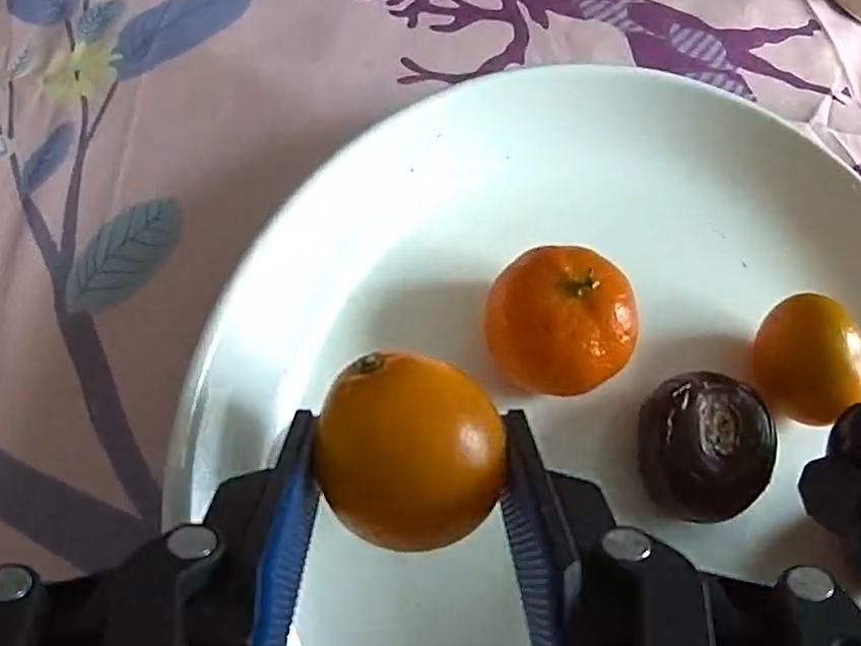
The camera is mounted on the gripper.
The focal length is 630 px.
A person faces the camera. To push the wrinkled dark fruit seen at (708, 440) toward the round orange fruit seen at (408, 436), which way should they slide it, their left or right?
right

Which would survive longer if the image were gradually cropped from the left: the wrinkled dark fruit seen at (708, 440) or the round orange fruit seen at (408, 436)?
the wrinkled dark fruit

